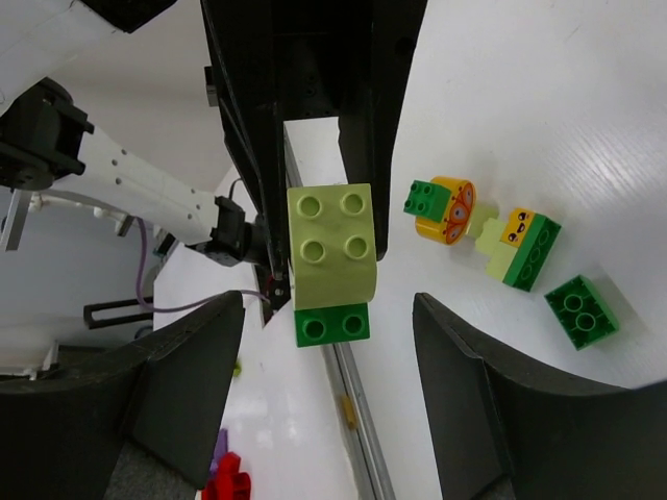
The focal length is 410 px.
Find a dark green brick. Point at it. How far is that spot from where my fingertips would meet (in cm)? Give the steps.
Where the fingertips would meet: at (326, 299), depth ≈ 14.9 cm
Dark green brick: at (427, 200), depth ≈ 36.2 cm
Forward = object depth - fingertip depth = 36.2 - 14.9 = 21.3 cm
Right of the fingertips ≈ 8.1 cm
Down from the fingertips ≈ -6.0 cm
Total distance = √(forward² + right² + down²) = √(21.3² + 8.1² + (-6.0)²) = 23.6 cm
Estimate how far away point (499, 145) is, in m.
0.406
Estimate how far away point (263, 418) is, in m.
0.604
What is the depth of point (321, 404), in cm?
51.2
